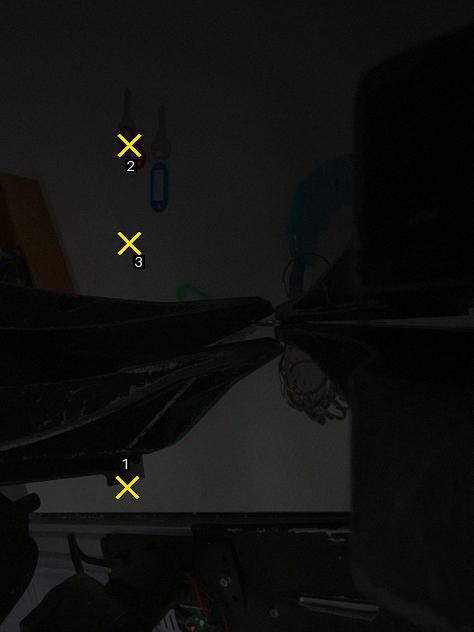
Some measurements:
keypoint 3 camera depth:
41.3 cm
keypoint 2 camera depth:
39.7 cm
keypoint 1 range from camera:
44.8 cm
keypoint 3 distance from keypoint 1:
28.1 cm
